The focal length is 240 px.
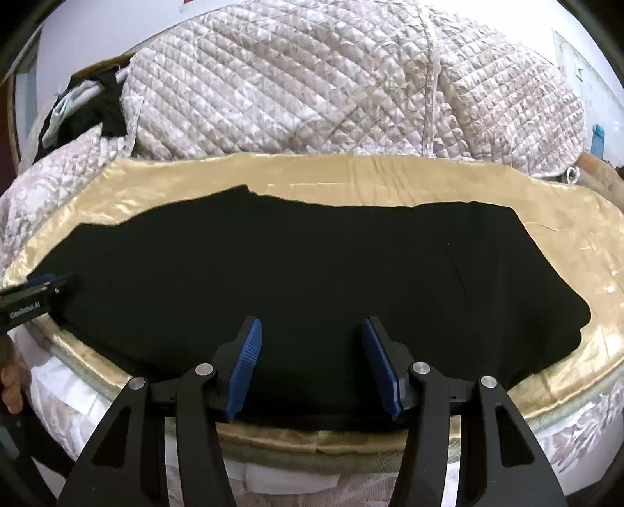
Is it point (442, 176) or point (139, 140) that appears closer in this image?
point (442, 176)

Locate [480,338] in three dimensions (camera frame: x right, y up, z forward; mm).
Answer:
(95, -42, 104)

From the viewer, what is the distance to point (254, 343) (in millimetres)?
104

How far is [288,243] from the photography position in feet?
0.602

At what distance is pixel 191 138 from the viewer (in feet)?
1.553

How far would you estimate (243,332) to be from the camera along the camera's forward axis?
0.099 meters

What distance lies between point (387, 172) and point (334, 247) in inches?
9.15

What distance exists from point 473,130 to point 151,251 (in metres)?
0.628

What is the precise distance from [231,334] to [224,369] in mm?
53

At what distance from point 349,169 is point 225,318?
30.3 cm

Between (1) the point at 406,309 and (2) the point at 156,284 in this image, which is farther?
(2) the point at 156,284

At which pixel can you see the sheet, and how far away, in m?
[351, 176], 0.326 m

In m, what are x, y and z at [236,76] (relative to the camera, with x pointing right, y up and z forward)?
(-0.172, 0.432, 0.415)

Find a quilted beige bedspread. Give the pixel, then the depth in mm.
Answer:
(312, 78), 391 mm

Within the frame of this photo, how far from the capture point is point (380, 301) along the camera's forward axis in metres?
0.132

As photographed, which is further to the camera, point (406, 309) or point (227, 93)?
point (227, 93)

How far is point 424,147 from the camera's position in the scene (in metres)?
0.456

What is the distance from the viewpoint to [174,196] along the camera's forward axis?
32.6 cm

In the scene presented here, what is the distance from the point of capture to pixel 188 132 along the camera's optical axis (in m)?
0.468
